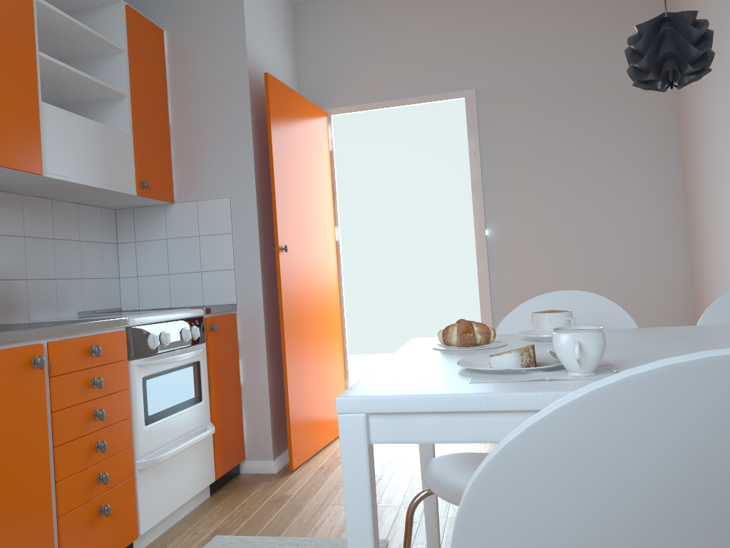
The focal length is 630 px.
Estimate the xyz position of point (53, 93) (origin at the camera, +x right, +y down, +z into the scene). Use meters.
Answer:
(-1.33, -0.79, 2.88)

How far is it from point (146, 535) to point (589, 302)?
5.91ft

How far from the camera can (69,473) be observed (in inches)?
76.3

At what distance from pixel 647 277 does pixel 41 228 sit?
322cm

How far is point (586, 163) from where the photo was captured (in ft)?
12.2

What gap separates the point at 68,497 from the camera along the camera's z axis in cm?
192

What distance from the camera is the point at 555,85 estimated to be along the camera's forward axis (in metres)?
3.77

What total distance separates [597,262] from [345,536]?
7.41 ft

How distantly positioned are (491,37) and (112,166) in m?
2.39

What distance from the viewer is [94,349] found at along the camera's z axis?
6.84 feet

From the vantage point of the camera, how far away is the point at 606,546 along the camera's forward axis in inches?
19.6

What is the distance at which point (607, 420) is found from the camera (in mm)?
467

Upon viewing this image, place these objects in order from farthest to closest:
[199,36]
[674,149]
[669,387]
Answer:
[674,149]
[199,36]
[669,387]

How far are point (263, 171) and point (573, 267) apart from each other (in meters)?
1.90

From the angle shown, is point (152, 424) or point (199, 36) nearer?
point (152, 424)

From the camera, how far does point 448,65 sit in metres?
3.92

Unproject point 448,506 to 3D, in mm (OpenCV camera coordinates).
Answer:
(416, 971, 2558)

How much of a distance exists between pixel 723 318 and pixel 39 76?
2.44 metres

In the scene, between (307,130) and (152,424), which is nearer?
(152,424)

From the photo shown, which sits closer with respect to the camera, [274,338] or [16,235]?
[16,235]

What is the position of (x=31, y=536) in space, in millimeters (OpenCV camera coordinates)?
(-881, 752, 1767)

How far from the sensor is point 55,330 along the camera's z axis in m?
1.92

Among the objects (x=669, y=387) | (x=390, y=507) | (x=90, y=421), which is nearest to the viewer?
(x=669, y=387)
